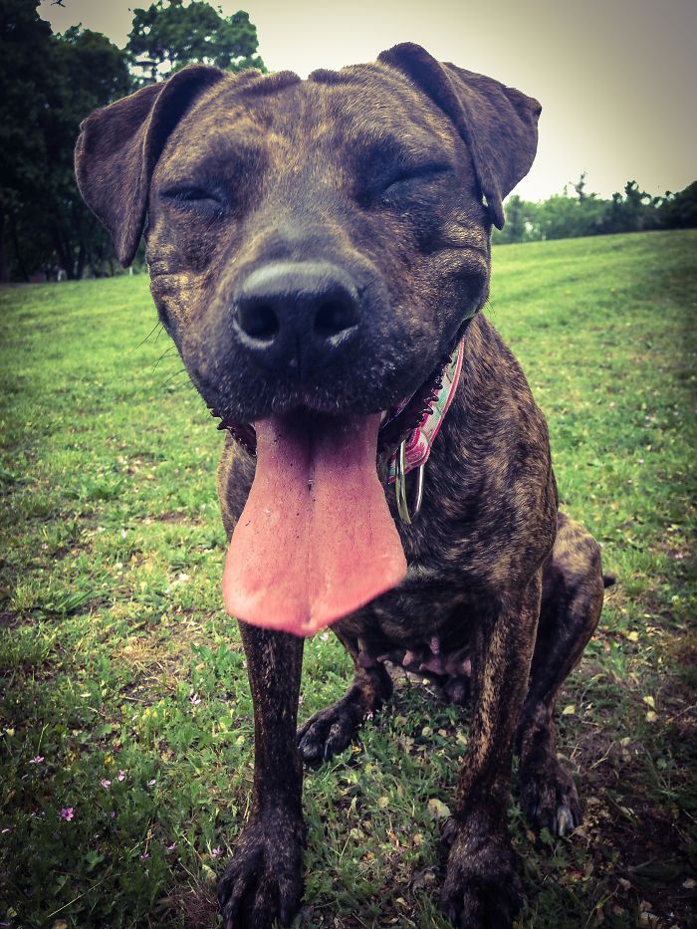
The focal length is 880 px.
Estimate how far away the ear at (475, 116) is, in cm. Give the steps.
Edge pixels: (380, 54), (501, 228)
True size ≈ 10.4 cm
Size in pixels = √((501 - 380)² + (228 - 54)²) = 212 px
Depth = focal length × true size / size in pixels = 880 × 10.4 / 212 = 43.2 cm
